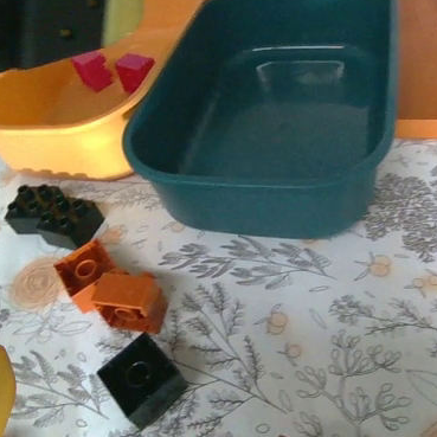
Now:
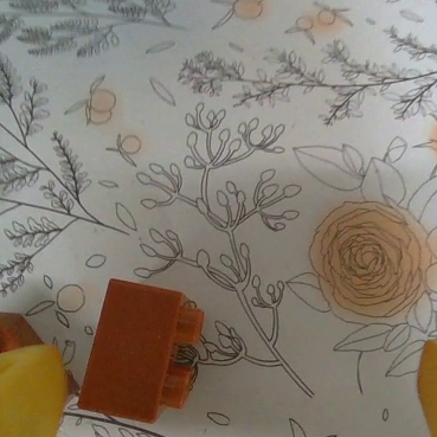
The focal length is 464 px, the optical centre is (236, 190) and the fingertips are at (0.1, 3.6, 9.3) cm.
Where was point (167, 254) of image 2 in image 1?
[311, 433]
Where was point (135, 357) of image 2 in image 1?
out of view
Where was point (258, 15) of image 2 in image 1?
[386, 274]
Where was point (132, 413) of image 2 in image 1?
out of view
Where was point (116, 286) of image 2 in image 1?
out of view
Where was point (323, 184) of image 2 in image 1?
[429, 400]
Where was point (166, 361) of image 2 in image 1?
out of view
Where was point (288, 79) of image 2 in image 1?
[405, 321]
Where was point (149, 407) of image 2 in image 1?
out of view
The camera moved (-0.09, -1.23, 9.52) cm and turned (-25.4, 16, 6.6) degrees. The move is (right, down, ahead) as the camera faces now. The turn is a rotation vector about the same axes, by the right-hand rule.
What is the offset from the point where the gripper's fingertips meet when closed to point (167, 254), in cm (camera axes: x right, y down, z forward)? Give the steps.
In image 1: (311, 433)
Lens distortion: small
Corrected for the turn = (311, 433) rotated by (25.4, -16, -6.6) degrees = (191, 205)
Parallax in y = 205 - 254 = -49 px
Pixels from centre = 205 - 190 = 15 px
Depth = (focal length · move down - pixels from centre · move ahead) / parallax = (464 · (-1.23) - 15 · 9.52) / (-49) = (-570.72 - 142.8) / (-49) = -713.52 / (-49) = 14.6 cm
Right of the camera = (x - centre x) · depth / focal length = (167 - 236) · 14.6 / 464 = -2.2 cm
Down from the camera = (y - centre y) · depth / focal length = (254 - 190) · 14.6 / 464 = 2.0 cm
Offset = (right, down, depth) - fingertips = (-2.2, 2.0, 14.6) - (0.1, 3.6, 9.3) = (-2.3, -1.6, 5.3) cm
Between the fingers? no
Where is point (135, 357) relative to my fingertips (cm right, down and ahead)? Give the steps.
In image 1: out of view, so can't triangulate
Depth by eye ≈ 11.3 cm
Right of the camera = (x - centre x) · depth / focal length = (135 - 236) · 11.3 / 464 = -2.5 cm
Down from the camera = (y - centre y) · depth / focal length = (357 - 190) · 11.3 / 464 = 4.1 cm
Offset = (right, down, depth) - fingertips = (-2.5, 4.1, 11.3) - (0.1, 3.6, 9.3) = (-2.6, 0.5, 2.0) cm
Between the fingers? no
